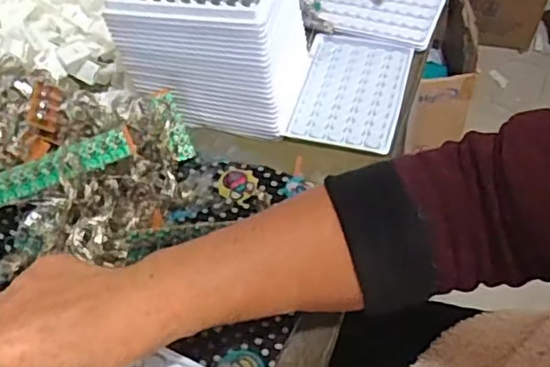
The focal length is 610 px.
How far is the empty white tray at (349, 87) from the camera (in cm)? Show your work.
Edges: (362, 38), (336, 148)
Physical size ≈ 10.0 cm
Size in pixels = √((362 − 336)² + (148 − 38)²) = 113 px
Distance = focal length × physical size ÷ size in pixels = 610 × 10.0 ÷ 113 = 54.0 cm
